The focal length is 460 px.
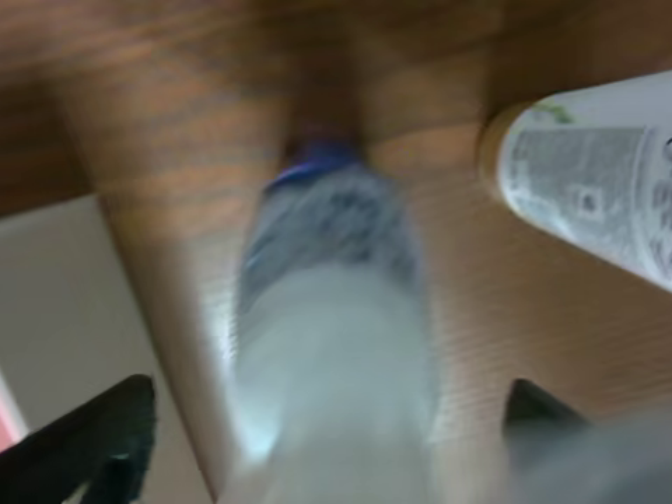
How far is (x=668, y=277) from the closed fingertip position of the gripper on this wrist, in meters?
0.08

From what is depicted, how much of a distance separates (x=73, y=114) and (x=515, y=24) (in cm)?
18.7

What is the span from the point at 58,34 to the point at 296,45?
0.10 metres

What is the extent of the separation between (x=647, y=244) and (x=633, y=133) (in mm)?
26

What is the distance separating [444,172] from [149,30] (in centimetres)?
13.6

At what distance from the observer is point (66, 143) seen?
0.619ft

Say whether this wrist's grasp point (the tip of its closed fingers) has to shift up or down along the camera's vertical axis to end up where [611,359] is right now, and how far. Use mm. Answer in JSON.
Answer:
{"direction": "down", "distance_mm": 20}

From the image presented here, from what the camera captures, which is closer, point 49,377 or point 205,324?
point 49,377

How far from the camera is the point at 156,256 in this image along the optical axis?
204 millimetres

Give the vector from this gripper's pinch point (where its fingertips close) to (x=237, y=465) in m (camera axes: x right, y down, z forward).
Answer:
(-0.050, 0.078, 0.142)

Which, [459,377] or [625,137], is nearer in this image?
[625,137]

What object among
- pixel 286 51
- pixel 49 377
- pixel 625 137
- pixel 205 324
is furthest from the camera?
pixel 205 324

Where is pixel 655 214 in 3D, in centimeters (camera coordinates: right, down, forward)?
(6.9, -0.8, 9.9)

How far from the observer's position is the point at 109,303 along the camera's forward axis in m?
0.19

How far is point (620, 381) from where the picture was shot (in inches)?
9.27

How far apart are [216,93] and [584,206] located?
14.3 cm

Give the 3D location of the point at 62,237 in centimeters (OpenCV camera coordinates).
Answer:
(-10.1, -0.5, 16.5)

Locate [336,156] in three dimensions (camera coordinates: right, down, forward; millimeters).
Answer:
(0, -41, 197)

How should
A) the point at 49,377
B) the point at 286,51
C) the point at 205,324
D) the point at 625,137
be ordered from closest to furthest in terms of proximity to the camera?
the point at 625,137, the point at 49,377, the point at 286,51, the point at 205,324

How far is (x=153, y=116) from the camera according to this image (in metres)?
0.19

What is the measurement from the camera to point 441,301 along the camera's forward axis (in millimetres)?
218

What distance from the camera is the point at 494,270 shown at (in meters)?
0.21

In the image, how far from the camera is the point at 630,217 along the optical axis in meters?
0.11

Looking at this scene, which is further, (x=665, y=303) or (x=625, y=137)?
(x=665, y=303)

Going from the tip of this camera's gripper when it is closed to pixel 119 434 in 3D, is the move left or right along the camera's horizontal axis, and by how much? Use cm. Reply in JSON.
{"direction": "left", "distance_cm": 3.6}

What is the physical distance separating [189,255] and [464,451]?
0.17 metres

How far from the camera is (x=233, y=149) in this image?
193mm
